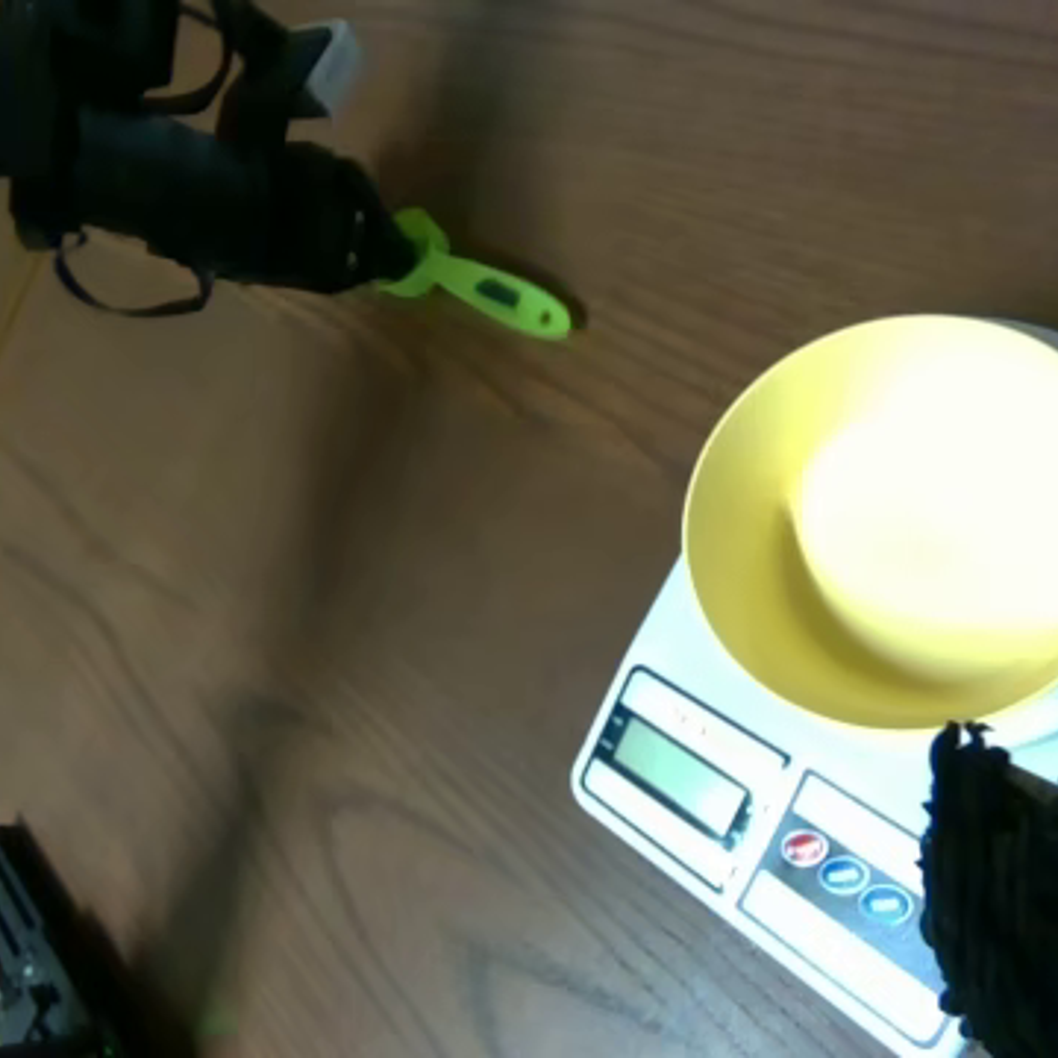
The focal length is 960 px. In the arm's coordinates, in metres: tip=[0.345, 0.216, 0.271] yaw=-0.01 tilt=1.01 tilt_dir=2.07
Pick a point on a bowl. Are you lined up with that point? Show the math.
Bowl: pixel (918, 518)
Where the gripper would land if lowered straight down: (961, 918)
Error right in the picture ~ 0.019 m, after correcting for the viewing angle (in raw pixels, the point is left of the landing spot)
Error up in the picture ~ 0.114 m
Picture right, in the arm's axes = (cos(yaw), sin(yaw)) = (cos(-0.01), sin(-0.01)) = (1.000, -0.010)
Picture up, in the arm's axes = (-sin(yaw), cos(yaw)) = (0.010, 1.000)
Move = error right * picture right + error up * picture up = 0.019 * (1.000, -0.010) + 0.114 * (0.010, 1.000) = (0.020, 0.114) m
Target = tip + move = (0.345, 0.216) + (0.020, 0.114) = (0.365, 0.330) m
Distance to move = sqrt(0.020**2 + 0.114**2) = 0.116 m
Lined up (within 0.02 m)? 0.116 >= 0.02, so no
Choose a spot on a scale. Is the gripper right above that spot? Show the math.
Scale: pixel (762, 794)
Where the gripper would land if lowered straight down: (961, 918)
Error right in the picture ~ -0.051 m
Error up in the picture ~ 0.039 m
Picture right, in the arm's axes = (cos(yaw), sin(yaw)) = (cos(-0.01), sin(-0.01)) = (1.000, -0.010)
Picture up, in the arm's axes = (-sin(yaw), cos(yaw)) = (0.010, 1.000)
Move = error right * picture right + error up * picture up = -0.051 * (1.000, -0.010) + 0.039 * (0.010, 1.000) = (-0.051, 0.040) m
Target = tip + move = (0.345, 0.216) + (-0.051, 0.040) = (0.294, 0.256) m
Distance to move = sqrt((-0.051)**2 + 0.040**2) = 0.065 m
Lined up (within 0.02 m)? 0.065 >= 0.02, so no
